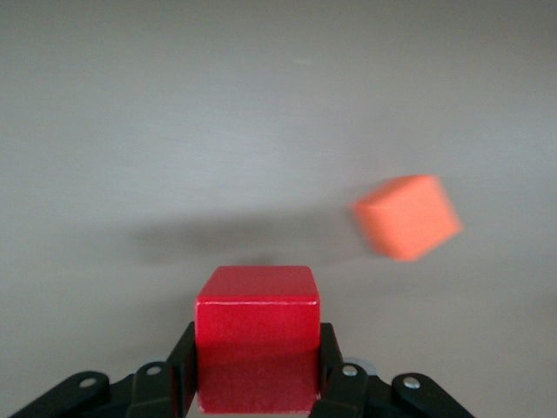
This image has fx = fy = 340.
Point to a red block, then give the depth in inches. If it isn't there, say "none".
(256, 334), 5.4 inches
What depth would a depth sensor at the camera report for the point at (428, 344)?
12.1 inches.
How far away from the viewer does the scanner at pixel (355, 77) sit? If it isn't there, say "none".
none
